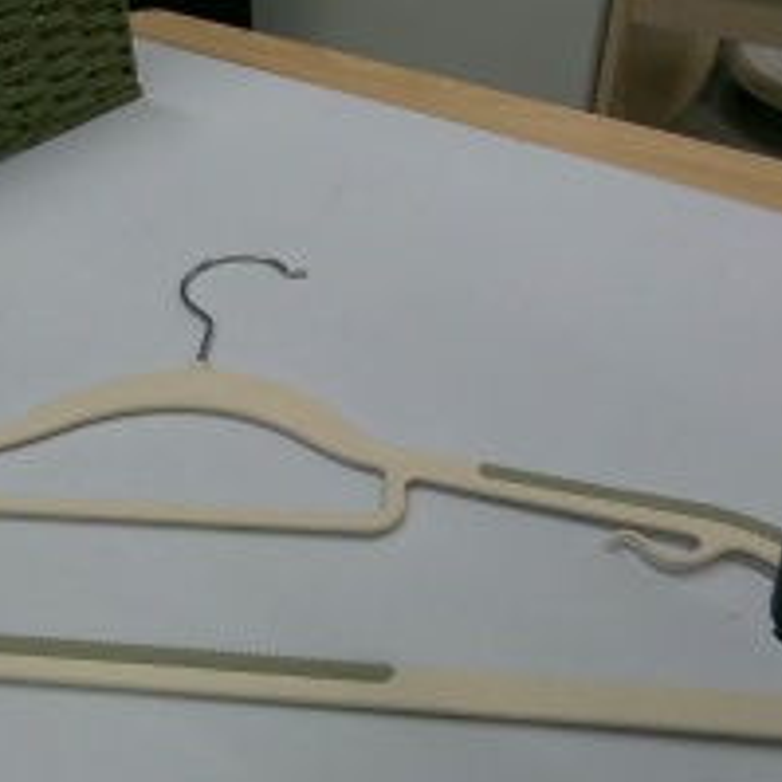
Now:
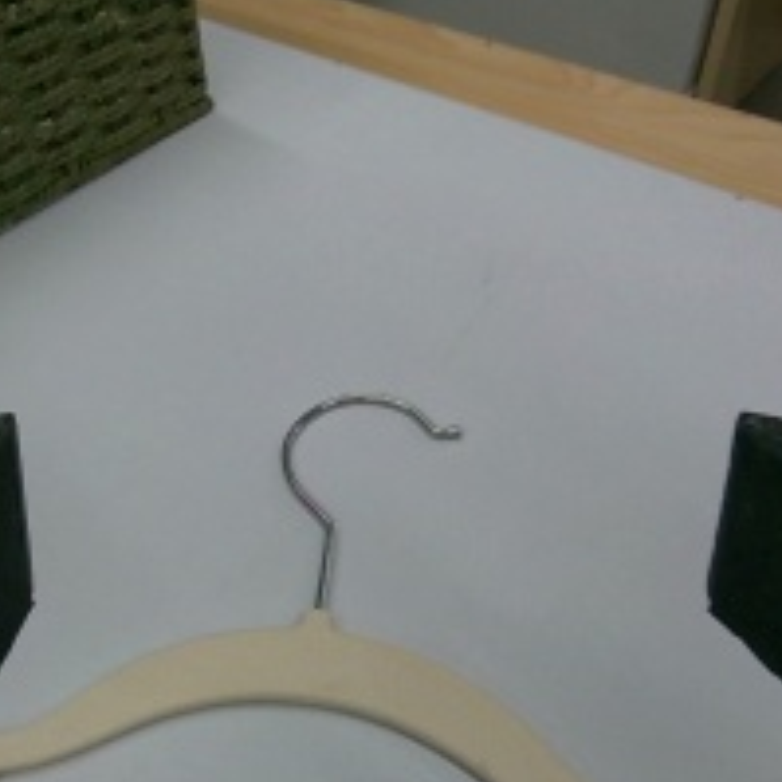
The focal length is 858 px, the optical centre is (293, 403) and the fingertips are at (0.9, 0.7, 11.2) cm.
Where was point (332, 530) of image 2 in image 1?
[212, 325]
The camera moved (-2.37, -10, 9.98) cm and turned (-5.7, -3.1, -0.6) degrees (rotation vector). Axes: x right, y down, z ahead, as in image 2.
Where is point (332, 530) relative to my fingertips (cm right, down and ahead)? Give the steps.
Same point in image 1: (212, 325)
Lens distortion: small
Without the rotation = (212, 325) rotated by (5.7, 3.1, 0.6) degrees = (259, 238)
Disparity in y = 238 - 530 = -292 px
Pixels from centre = 238 - 403 = -165 px
Depth = (focal length * move down - pixels from centre * move ahead) / disparity = (858 * (-10) - (-165) * 9.98) / (-292) = (-8580 - (-1646.7)) / (-292) = -6933.3 / (-292) = 23.7 cm
Right of the camera = (x - centre x) * depth / focal length = (332 - 293) * 23.7 / 858 = 1.1 cm
Down from the camera = (y - centre y) * depth / focal length = (530 - 403) * 23.7 / 858 = 3.5 cm
From the fingertips = (right, down, depth) - fingertips = (1.1, 3.5, 23.7) - (0.9, 0.7, 11.2) = (0.2, 2.8, 12.5) cm
Would closing now pinch that exact spot? no
